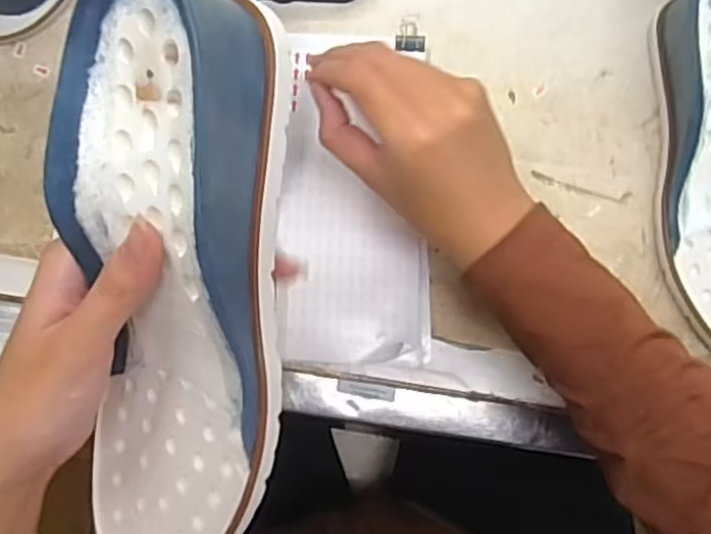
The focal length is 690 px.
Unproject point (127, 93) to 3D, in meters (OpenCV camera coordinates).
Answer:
(-0.080, -0.061, 0.228)

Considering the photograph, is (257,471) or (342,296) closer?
(257,471)

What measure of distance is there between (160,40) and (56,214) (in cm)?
7.6

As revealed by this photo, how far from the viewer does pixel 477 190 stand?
0.343 m

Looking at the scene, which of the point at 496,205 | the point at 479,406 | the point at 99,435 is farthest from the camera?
the point at 479,406

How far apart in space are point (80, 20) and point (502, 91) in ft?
1.007

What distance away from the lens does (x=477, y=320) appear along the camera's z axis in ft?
1.442

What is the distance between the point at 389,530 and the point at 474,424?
8.6 centimetres

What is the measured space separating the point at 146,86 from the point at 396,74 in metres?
0.149

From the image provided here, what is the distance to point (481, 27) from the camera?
1.522 feet

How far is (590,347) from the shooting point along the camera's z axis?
1.196ft

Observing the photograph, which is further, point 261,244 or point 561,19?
point 561,19

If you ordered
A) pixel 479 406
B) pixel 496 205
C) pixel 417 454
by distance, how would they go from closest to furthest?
pixel 496 205
pixel 479 406
pixel 417 454

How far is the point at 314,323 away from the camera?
0.421 meters

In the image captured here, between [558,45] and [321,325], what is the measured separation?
0.244m

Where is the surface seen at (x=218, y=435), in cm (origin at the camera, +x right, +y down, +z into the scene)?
(-5.7, 6.7, 27.9)

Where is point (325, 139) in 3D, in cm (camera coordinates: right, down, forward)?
(-1.7, -6.9, 36.3)

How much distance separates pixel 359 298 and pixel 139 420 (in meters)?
0.163

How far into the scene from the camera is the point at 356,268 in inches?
16.88

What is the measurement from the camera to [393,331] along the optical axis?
42.7 cm

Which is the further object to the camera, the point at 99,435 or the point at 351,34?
the point at 351,34

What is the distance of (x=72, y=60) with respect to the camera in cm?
22.4

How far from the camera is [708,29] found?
1.427ft
